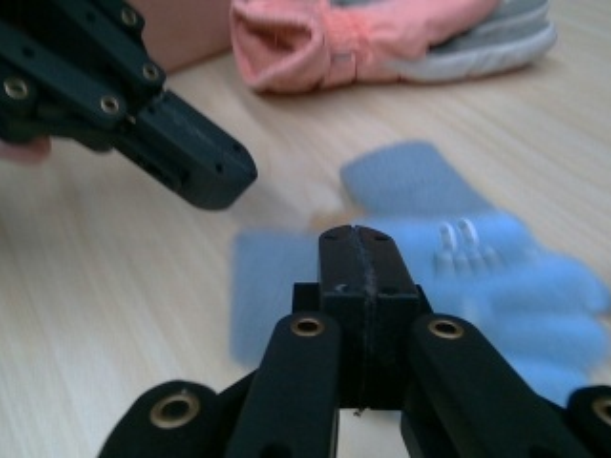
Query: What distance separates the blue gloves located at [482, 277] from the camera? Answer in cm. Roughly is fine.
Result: Around 17 centimetres.
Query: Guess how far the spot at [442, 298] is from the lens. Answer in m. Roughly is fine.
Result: Around 0.16 metres.
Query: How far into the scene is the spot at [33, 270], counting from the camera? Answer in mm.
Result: Around 207 millimetres.
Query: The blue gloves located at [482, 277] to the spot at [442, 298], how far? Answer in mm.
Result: Around 21 millimetres.
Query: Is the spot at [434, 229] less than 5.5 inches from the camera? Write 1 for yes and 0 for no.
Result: 0
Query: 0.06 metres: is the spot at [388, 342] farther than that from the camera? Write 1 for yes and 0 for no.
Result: 1
